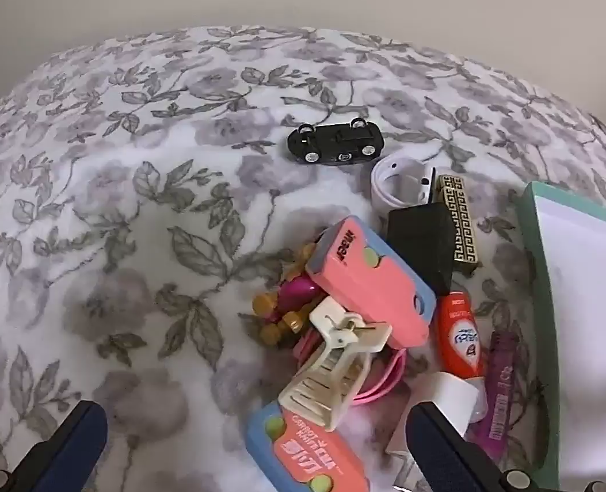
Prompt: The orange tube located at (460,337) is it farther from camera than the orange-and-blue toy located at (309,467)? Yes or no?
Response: Yes.

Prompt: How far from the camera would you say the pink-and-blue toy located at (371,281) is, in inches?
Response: ~6.1in.

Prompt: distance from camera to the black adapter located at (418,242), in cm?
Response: ~20.0cm.

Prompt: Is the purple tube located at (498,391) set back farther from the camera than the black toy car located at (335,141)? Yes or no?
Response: No.

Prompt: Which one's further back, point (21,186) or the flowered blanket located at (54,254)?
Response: Point (21,186).

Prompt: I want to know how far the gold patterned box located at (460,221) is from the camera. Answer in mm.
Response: ~231mm.

